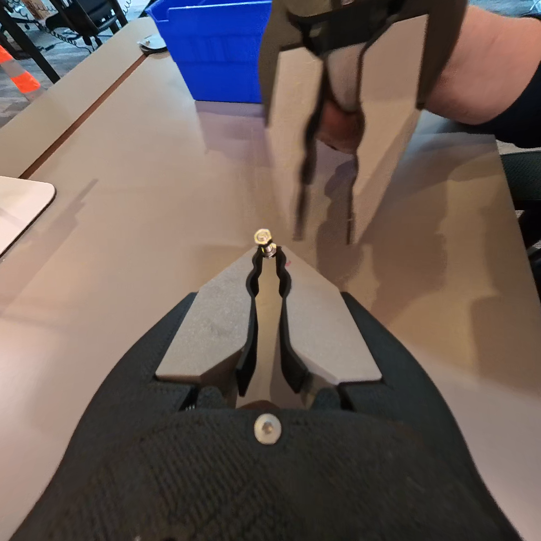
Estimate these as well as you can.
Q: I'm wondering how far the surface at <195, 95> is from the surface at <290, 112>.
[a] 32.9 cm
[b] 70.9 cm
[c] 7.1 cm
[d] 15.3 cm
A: a
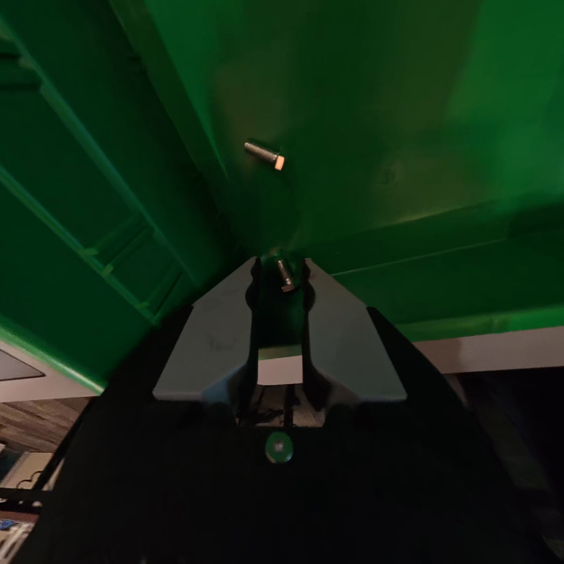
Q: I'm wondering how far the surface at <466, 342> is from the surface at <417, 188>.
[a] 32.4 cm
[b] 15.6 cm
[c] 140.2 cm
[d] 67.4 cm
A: b
